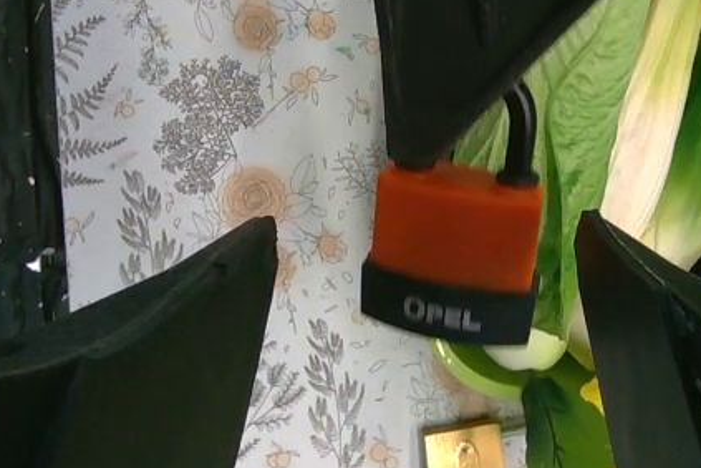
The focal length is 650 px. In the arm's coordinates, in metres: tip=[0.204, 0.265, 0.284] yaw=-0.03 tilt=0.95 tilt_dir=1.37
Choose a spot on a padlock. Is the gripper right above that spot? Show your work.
Padlock: pixel (454, 239)
Where the gripper would land: (417, 227)
Error right in the picture ≈ 0.009 m
Error up in the picture ≈ -0.003 m
Picture right, in the arm's axes = (cos(yaw), sin(yaw)) = (cos(-0.03), sin(-0.03)) = (1.000, -0.030)
Picture up, in the arm's axes = (-sin(yaw), cos(yaw)) = (0.030, 1.000)
Move = error right × picture right + error up × picture up = 0.009 × (1.000, -0.030) + (-0.003) × (0.030, 1.000) = (0.009, -0.003) m
Goal = tip + move = (0.204, 0.265) + (0.009, -0.003) = (0.213, 0.262) m
Distance to move = √(0.009² + (-0.003)²) = 0.009 m
Lined up (within 0.02 m)? 0.009 < 0.02, so yes
